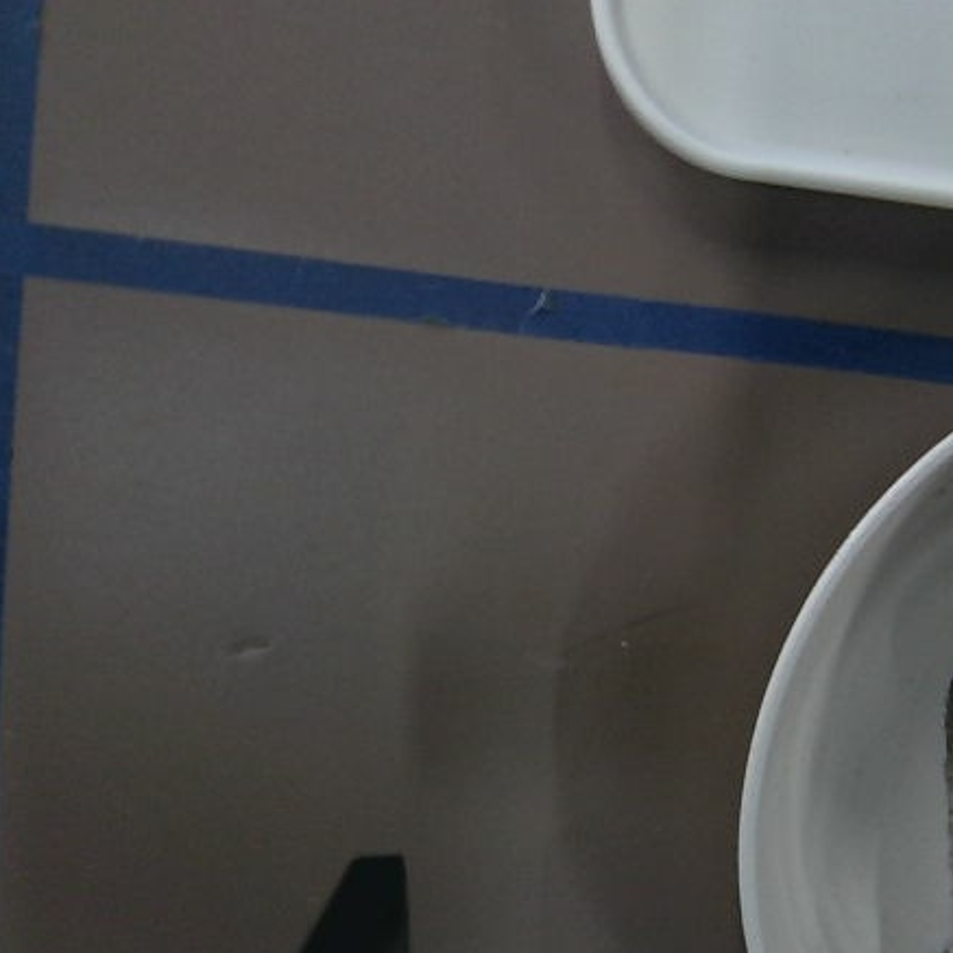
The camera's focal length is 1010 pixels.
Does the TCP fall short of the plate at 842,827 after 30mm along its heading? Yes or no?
Yes.

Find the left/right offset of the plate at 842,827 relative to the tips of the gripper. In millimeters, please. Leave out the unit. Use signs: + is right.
33

